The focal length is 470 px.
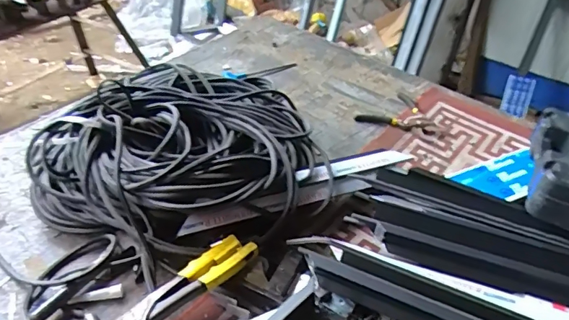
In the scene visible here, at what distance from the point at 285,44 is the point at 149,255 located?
72.8 centimetres

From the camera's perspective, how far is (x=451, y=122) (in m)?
1.03

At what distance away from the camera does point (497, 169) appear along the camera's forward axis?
0.90 m

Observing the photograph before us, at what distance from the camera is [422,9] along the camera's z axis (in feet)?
5.93

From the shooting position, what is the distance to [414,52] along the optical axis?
1.87m

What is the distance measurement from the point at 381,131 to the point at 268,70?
0.33 metres

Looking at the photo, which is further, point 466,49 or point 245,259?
point 466,49

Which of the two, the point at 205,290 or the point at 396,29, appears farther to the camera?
the point at 396,29

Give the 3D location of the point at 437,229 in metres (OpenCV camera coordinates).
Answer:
(0.246, 0.112, 0.760)

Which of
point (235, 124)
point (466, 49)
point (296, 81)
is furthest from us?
point (466, 49)

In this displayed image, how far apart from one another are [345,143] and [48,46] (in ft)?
6.13

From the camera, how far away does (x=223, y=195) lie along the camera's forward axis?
700 mm

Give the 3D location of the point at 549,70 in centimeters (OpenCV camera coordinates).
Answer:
(104.9, -35.4, 187.1)

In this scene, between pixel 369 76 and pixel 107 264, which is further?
pixel 369 76

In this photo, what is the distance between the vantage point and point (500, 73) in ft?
6.87

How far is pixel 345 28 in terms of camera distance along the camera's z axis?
244.2 centimetres

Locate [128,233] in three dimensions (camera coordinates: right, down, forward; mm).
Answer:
(-241, 113, 730)

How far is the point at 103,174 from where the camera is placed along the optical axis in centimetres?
72.8

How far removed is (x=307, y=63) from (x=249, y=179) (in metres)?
0.58

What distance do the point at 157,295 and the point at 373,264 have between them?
311 mm

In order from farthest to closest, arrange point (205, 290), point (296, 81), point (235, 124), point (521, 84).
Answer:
point (521, 84)
point (296, 81)
point (235, 124)
point (205, 290)

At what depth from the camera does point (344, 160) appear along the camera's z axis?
0.85m

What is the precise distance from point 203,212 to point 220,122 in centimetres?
21.7
